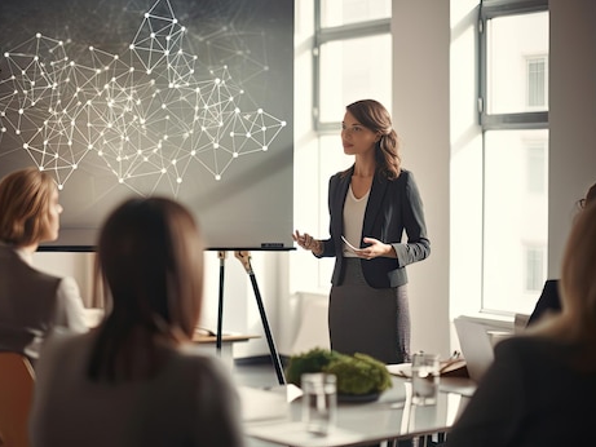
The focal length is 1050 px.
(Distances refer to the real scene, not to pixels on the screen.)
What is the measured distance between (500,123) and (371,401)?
12.7ft

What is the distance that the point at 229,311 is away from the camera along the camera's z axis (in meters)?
8.33

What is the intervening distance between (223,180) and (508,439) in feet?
9.77

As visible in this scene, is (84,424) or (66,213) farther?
(66,213)

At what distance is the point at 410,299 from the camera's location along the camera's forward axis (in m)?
6.69

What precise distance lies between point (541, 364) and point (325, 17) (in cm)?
637

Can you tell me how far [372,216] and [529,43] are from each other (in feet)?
7.64

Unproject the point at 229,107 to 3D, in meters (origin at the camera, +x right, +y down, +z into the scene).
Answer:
(-0.32, -0.54, 4.89)

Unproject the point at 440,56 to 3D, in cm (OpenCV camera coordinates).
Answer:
(86, -102, 638)

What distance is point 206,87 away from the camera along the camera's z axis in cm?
488

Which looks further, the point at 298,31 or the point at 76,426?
the point at 298,31

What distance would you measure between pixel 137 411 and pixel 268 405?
110 centimetres

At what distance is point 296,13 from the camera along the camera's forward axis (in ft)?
26.5

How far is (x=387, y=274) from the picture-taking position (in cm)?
454

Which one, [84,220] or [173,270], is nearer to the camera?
[173,270]

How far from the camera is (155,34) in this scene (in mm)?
4847

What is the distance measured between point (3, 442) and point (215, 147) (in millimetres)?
2394

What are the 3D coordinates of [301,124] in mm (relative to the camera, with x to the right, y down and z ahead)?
(30, -776, 8220)

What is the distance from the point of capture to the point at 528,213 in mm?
6556

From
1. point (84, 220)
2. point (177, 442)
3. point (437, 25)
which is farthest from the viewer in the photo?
point (437, 25)

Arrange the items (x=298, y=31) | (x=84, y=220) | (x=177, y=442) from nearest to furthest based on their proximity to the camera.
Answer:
(x=177, y=442), (x=84, y=220), (x=298, y=31)

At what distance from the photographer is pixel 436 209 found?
21.2 feet

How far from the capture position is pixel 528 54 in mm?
6377
